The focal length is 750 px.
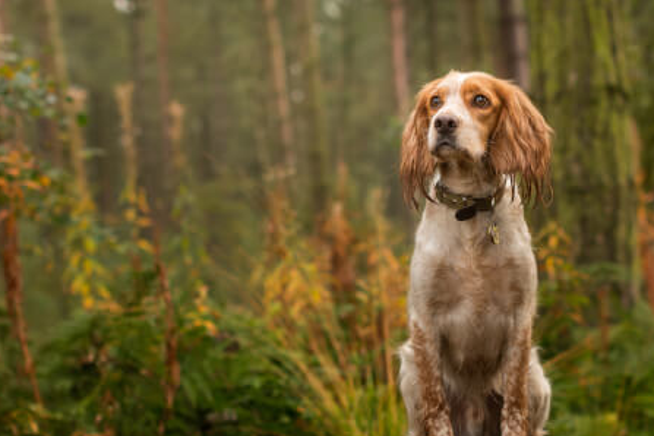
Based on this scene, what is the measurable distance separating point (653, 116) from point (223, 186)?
23.6 feet

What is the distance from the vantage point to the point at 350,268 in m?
5.61

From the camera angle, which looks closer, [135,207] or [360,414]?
[360,414]

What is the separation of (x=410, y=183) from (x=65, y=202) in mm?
3175

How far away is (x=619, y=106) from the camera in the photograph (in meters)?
5.42

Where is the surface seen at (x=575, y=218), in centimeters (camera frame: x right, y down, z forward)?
(183, 1, 542)

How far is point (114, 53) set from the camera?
2866 centimetres

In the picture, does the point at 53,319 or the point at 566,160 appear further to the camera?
the point at 53,319

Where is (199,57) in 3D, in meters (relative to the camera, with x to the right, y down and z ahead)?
(-5.38, -6.78, 31.99)

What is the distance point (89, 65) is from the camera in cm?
2751

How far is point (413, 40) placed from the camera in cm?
2628

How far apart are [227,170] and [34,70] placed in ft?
5.35

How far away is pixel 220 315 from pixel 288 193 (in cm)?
183

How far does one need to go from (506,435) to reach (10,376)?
2.88 meters

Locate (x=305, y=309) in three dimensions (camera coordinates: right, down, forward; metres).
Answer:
(-0.14, 0.58, 4.75)

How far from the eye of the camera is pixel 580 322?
514 centimetres

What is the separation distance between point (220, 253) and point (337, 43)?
31425 millimetres

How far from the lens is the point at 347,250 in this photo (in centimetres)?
585

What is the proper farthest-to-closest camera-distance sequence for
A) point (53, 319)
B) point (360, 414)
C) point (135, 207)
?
point (53, 319) → point (135, 207) → point (360, 414)

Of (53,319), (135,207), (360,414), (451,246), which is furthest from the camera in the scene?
(53,319)

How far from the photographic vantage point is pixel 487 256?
2.66 m

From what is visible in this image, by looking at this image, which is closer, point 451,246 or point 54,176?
point 451,246

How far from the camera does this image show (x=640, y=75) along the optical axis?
961 centimetres
